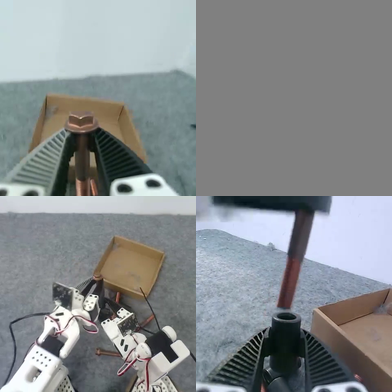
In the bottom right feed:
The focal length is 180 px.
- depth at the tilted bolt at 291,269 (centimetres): 9.0
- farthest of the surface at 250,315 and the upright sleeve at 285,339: surface at 250,315
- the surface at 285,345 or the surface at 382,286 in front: surface at 285,345
